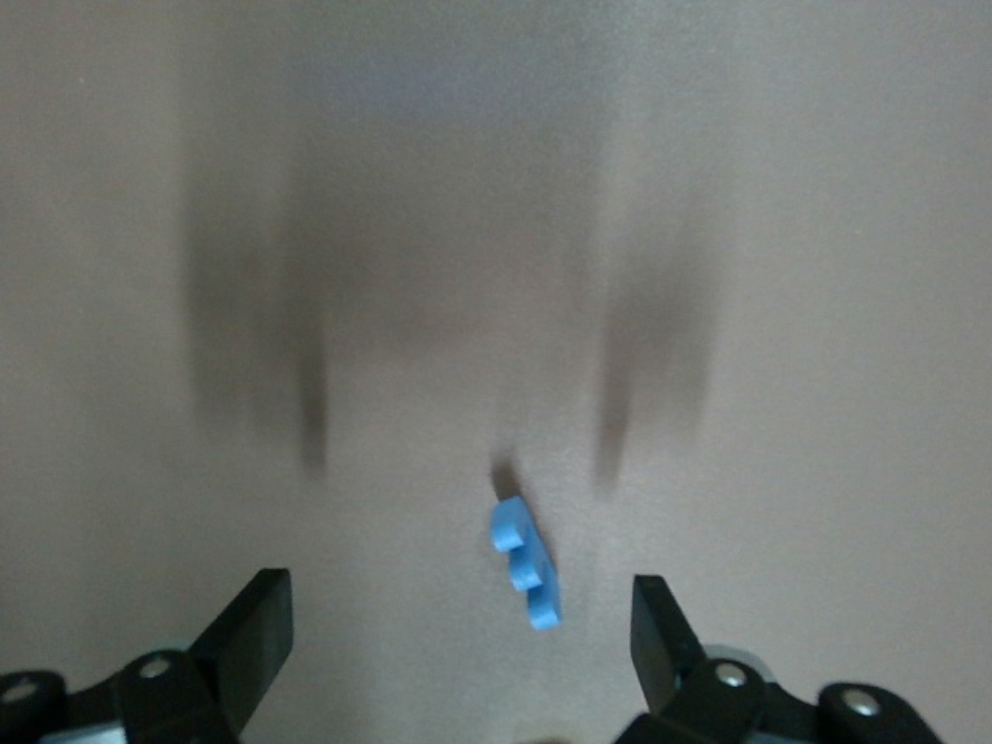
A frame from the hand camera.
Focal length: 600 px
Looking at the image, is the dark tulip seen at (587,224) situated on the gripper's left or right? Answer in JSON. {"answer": null}
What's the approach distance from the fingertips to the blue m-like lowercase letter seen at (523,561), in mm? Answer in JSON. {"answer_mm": 12}
